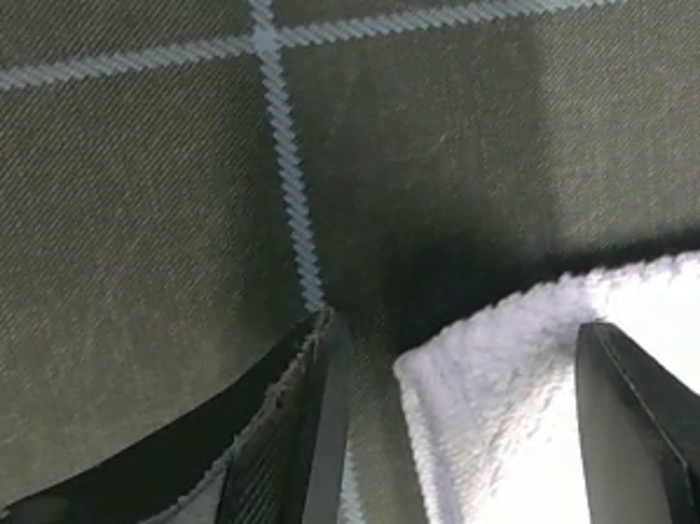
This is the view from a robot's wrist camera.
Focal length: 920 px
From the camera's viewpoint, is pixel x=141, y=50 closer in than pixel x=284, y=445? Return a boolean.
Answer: false
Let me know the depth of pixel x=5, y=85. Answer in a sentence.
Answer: From where the picture was taken, pixel x=5, y=85 is about 13.9 cm away.
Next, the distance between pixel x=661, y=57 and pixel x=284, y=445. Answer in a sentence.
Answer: The direct distance between pixel x=661, y=57 and pixel x=284, y=445 works out to 9.0 cm.
